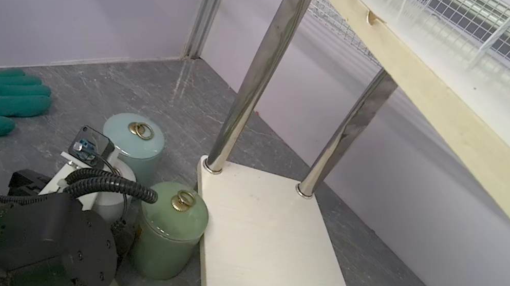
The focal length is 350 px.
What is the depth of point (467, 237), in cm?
57.9
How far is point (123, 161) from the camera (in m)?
0.420
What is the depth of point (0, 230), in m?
0.225
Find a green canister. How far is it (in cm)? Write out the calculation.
Pixel: (173, 220)
Opposite edges: (144, 275), (188, 187)
Apparent span = sqrt((188 - 144)**2 + (275 - 187)**2) = 98 px
Real span ~ 11.0 cm
Depth = focal length * real span / apparent span = 350 * 11.0 / 98 = 39.3 cm
